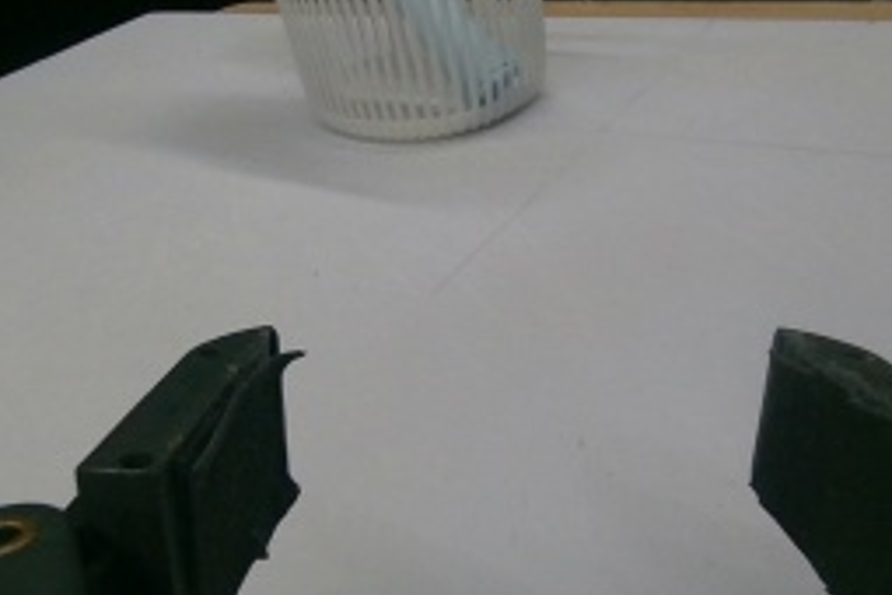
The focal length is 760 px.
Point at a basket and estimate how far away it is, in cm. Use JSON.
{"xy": [407, 36], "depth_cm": 31.7}
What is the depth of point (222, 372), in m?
0.087
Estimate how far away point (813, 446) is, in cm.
9.0
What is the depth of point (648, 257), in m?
0.250
